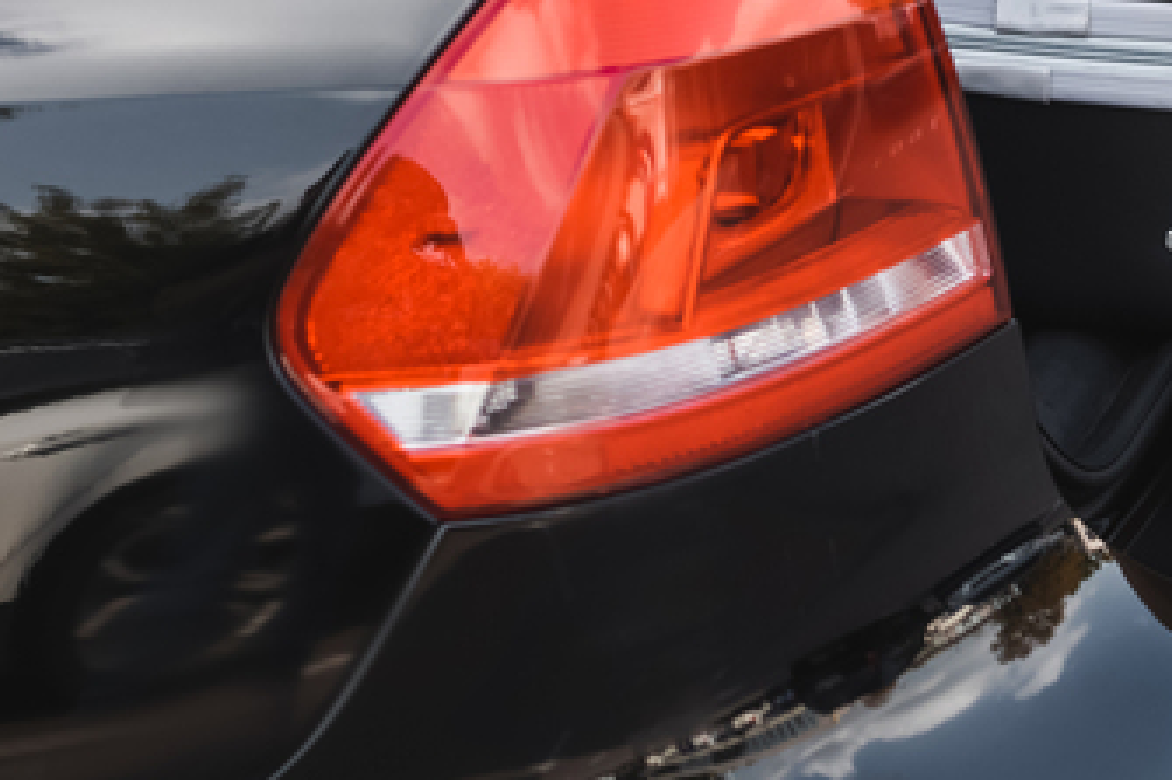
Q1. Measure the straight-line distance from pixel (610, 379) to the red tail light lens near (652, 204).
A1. 0.08 m

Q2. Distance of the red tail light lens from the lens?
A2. 2.06 m

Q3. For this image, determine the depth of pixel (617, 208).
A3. 2.06 m

